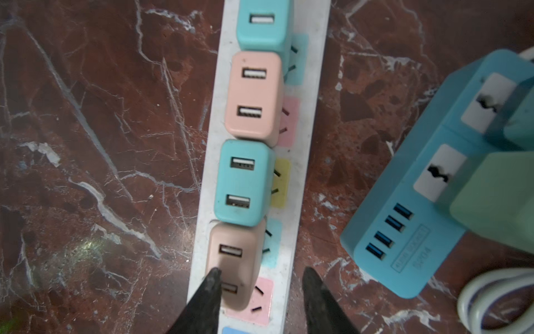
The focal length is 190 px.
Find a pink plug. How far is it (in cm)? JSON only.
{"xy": [235, 260], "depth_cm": 9.7}
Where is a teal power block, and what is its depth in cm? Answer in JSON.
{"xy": [404, 231], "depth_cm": 12.7}
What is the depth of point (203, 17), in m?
0.177
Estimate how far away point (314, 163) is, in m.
0.164
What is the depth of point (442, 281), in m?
0.151
